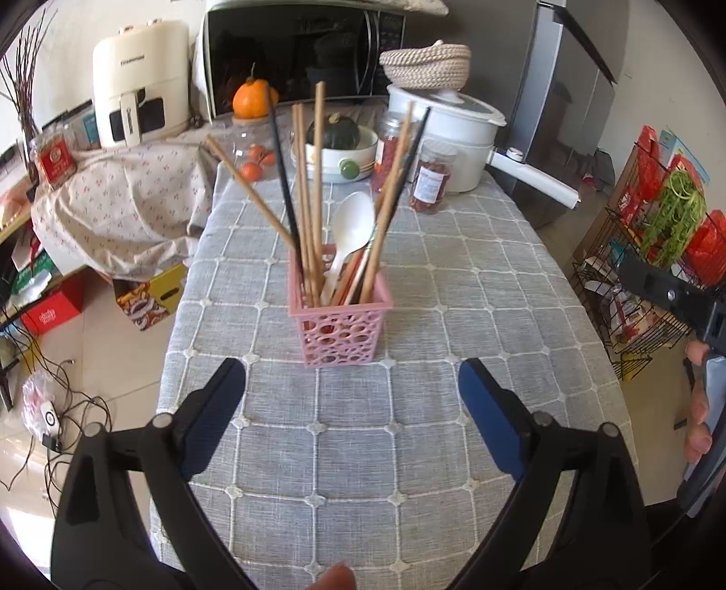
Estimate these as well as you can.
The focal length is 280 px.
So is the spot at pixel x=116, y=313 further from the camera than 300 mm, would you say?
yes
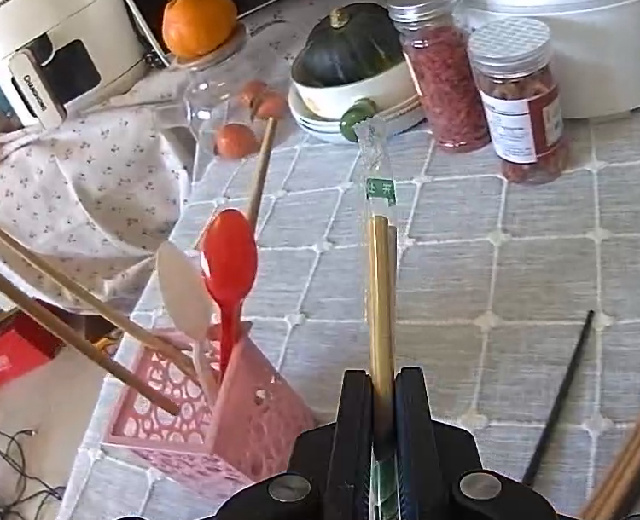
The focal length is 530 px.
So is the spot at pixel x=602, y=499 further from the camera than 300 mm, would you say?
no
